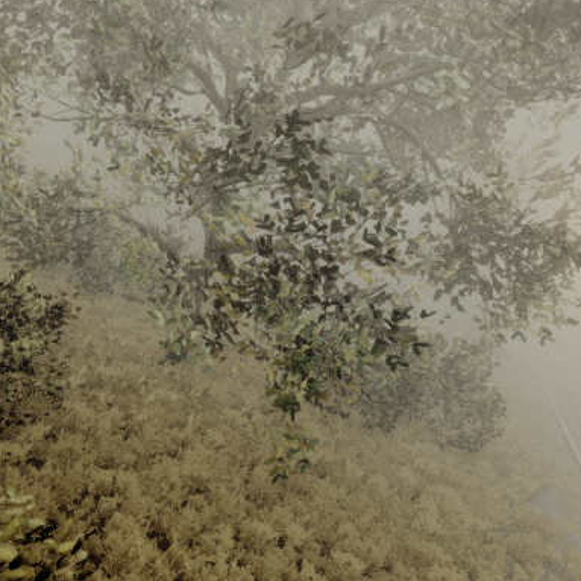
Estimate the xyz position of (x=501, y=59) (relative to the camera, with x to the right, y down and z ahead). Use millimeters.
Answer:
(2988, -3259, 7814)

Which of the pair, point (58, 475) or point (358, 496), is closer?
point (58, 475)

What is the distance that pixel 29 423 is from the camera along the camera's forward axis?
7.75 m

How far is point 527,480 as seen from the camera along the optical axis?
14.7m

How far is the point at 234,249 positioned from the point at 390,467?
694 cm

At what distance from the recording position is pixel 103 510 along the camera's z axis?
267 inches

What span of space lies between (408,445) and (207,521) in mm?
8530

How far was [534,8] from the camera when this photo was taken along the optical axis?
300 inches

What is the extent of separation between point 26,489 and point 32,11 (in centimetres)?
771

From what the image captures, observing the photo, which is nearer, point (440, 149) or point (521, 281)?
point (521, 281)

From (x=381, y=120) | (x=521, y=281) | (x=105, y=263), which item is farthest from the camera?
(x=105, y=263)

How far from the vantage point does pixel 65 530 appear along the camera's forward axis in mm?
2762

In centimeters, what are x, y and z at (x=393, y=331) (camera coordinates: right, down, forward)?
(137, 60, 675)

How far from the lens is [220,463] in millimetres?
9550

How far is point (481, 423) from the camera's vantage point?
15970mm

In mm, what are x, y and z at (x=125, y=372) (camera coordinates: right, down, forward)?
(-3772, 1893, 10549)

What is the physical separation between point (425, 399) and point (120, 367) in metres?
10.1

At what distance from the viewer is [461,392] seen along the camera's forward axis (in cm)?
1663

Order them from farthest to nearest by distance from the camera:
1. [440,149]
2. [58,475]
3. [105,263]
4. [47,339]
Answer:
1. [105,263]
2. [440,149]
3. [47,339]
4. [58,475]

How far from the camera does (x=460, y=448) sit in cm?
1666

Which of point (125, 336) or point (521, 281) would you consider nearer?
point (521, 281)

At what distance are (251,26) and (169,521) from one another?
10469 millimetres
